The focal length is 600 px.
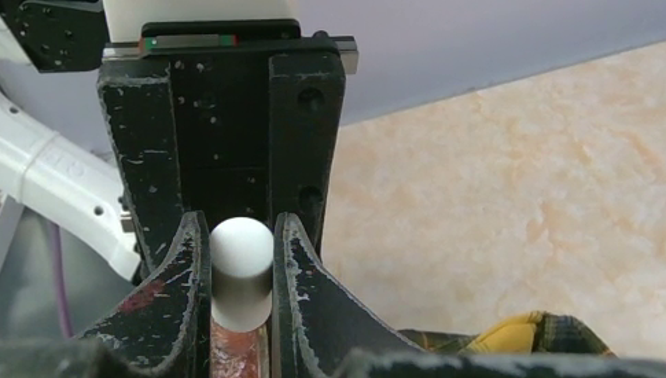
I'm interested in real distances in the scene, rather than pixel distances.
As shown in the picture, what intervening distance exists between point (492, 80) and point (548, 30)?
89 millimetres

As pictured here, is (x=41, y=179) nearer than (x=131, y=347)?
No

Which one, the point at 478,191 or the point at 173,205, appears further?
the point at 478,191

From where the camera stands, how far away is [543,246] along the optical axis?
55.1cm

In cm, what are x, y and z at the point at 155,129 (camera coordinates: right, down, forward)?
(-5.2, -1.7, 16.9)

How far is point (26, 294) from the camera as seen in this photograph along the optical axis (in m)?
0.639

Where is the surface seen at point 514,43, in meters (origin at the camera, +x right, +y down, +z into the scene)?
(0.221, -0.180, 0.747)

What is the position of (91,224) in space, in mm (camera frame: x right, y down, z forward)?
(-182, 27, 434)

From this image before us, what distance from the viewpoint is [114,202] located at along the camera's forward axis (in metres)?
0.436

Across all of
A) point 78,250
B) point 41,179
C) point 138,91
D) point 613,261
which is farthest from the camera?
point 78,250

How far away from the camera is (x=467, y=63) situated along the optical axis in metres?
0.759

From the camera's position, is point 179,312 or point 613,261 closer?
point 179,312

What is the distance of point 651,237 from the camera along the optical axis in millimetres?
535

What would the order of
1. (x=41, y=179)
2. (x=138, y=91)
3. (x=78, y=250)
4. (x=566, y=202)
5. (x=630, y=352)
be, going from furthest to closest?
1. (x=78, y=250)
2. (x=566, y=202)
3. (x=630, y=352)
4. (x=41, y=179)
5. (x=138, y=91)

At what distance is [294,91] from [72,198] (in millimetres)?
319

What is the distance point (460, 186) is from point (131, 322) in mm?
559

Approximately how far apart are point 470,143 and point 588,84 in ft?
0.494

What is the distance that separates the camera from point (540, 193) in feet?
1.938

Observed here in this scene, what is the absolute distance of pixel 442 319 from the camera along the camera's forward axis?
522 millimetres

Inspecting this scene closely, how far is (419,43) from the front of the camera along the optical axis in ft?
2.396

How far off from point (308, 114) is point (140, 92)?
0.049 m

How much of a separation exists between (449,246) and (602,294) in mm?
129

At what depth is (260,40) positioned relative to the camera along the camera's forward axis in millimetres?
181
